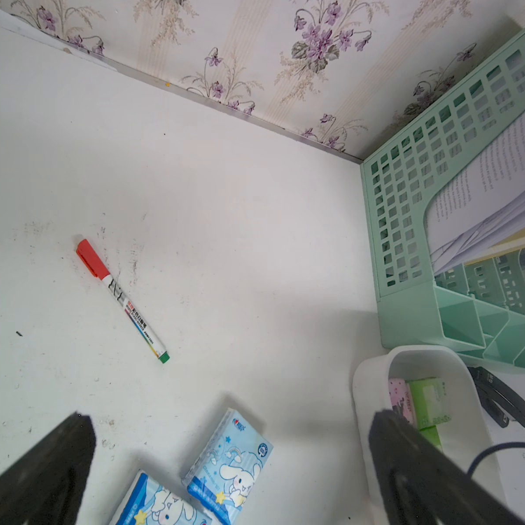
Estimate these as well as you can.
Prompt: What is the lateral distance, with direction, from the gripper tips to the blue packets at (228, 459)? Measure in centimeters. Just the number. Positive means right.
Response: -0.5

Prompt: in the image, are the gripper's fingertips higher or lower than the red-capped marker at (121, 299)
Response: lower

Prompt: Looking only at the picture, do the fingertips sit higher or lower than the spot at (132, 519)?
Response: higher

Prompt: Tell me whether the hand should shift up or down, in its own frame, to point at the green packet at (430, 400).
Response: down

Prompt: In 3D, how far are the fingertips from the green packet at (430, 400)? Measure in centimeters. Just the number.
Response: 40.2

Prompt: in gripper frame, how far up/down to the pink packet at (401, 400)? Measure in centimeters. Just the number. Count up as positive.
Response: -22.6

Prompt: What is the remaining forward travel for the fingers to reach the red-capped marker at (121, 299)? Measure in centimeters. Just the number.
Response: 18.5

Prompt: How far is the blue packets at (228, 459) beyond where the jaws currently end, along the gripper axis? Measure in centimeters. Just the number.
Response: 10.1

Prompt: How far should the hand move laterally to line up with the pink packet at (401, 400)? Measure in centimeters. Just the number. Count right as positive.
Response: 20.9

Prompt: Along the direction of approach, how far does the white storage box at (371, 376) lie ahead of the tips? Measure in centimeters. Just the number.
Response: 19.4

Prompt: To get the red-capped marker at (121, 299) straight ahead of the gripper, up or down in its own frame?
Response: down

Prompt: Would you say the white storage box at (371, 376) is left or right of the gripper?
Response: right

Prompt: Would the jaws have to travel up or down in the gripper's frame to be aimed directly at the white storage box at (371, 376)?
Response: down

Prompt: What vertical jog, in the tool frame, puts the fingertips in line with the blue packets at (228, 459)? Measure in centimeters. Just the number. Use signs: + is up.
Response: -18.7

